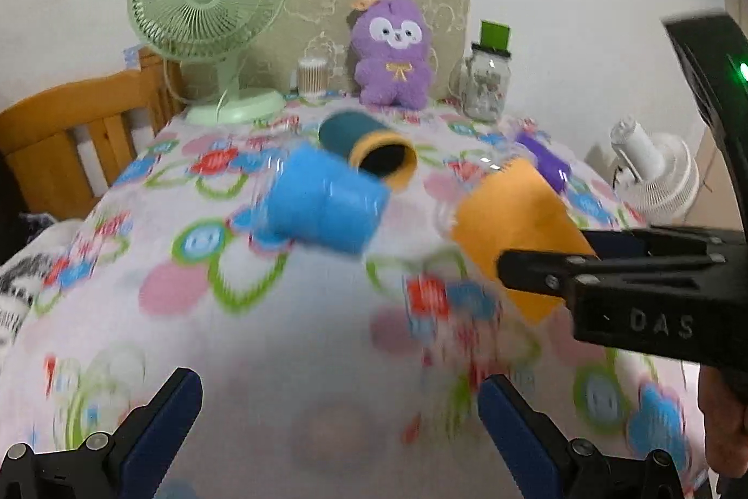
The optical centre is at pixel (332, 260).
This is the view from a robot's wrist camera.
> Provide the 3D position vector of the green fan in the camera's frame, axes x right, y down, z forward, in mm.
(-140, -340, 307)
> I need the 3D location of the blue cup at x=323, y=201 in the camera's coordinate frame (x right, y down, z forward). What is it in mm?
(-9, -48, 215)
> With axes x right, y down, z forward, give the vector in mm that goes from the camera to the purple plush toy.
(89, -399, 452)
